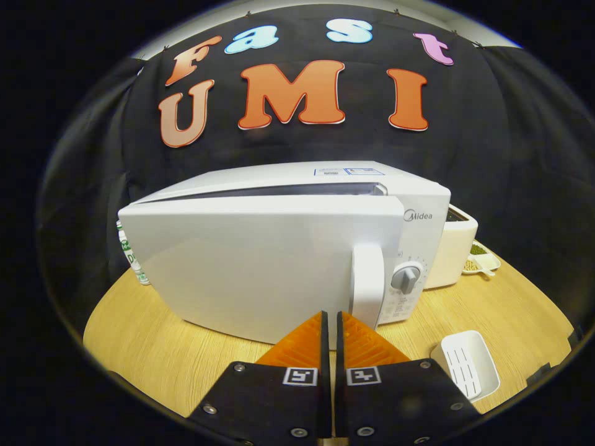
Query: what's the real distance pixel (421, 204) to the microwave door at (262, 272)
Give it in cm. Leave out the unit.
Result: 15.3
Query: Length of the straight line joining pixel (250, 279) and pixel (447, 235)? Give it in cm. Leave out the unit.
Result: 28.7
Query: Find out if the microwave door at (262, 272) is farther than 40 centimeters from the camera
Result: nope
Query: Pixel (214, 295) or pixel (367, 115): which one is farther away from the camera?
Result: pixel (367, 115)
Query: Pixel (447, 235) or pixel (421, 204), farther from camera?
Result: pixel (447, 235)
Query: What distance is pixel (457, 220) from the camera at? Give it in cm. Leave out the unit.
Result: 25.5
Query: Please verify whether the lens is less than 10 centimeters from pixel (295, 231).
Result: nope
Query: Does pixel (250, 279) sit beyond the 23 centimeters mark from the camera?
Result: nope
